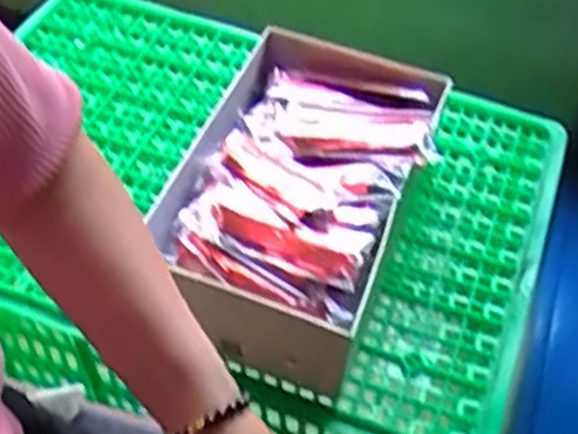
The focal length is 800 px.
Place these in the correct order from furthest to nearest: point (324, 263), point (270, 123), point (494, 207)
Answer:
point (494, 207) > point (270, 123) > point (324, 263)

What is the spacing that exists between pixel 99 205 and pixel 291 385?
30.9 cm

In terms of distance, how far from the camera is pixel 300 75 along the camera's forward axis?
2.732 feet

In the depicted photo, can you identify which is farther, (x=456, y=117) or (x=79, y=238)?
(x=456, y=117)

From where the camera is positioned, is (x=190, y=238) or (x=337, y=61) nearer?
(x=190, y=238)

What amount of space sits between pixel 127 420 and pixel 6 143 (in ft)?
0.873

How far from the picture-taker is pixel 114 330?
42.4 cm

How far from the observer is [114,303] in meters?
0.421

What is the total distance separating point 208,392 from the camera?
0.420 m

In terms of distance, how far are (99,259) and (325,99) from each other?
429 mm

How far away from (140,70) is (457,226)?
0.433 meters

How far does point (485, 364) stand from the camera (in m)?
0.723

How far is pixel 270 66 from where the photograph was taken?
33.60 inches

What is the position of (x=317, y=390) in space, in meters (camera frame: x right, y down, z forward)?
(0.024, 0.148, 0.685)

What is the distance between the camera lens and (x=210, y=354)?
1.421ft

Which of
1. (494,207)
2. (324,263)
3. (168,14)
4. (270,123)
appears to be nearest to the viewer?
(324,263)

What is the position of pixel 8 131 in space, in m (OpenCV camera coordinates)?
(-0.135, -0.041, 0.391)

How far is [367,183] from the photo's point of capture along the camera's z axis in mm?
713

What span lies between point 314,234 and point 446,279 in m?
0.175

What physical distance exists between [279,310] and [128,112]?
40.4 cm

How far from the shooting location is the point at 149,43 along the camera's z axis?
1027 mm

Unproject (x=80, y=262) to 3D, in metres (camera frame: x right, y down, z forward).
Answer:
(-0.109, 0.024, 0.422)

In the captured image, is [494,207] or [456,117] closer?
[494,207]
